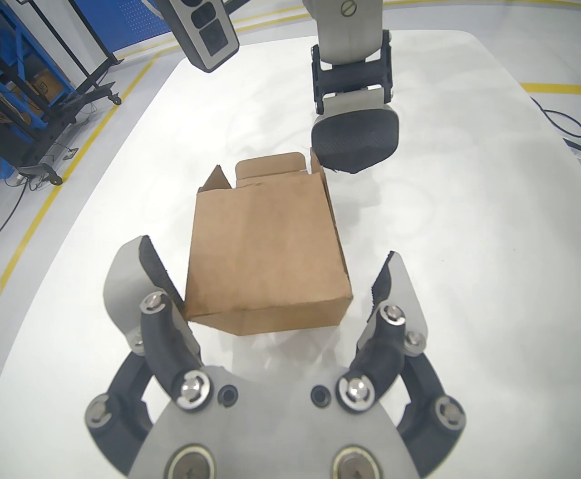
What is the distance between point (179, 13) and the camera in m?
0.121

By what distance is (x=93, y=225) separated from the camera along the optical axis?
26.0 centimetres

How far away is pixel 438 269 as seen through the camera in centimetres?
17.1

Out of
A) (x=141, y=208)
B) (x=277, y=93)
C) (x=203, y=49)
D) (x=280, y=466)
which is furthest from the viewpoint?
(x=277, y=93)

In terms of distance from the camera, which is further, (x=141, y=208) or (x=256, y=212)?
(x=141, y=208)

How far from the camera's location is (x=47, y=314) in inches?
8.23

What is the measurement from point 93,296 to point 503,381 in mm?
347

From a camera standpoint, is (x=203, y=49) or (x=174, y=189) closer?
(x=203, y=49)

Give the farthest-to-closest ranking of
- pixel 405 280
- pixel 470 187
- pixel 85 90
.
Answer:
pixel 85 90
pixel 470 187
pixel 405 280

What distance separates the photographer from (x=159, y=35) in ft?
7.555

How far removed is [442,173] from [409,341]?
0.212 metres

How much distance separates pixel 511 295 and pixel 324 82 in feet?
0.683

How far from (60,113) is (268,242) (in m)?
2.664

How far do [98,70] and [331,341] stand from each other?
376.0 cm

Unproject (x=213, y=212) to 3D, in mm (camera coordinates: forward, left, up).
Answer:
(125, 37, 18)

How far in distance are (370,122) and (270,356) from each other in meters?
0.179

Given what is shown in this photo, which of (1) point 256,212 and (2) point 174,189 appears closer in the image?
(1) point 256,212

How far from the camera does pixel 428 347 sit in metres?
0.147

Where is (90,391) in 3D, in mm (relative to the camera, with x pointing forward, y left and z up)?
(166, 155, -123)

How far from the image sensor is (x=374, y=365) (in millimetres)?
66

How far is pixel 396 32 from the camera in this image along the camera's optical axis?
0.380m

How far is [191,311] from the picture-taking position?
0.330 feet

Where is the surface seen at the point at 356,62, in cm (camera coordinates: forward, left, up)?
(13.6, -5.2, 11.8)
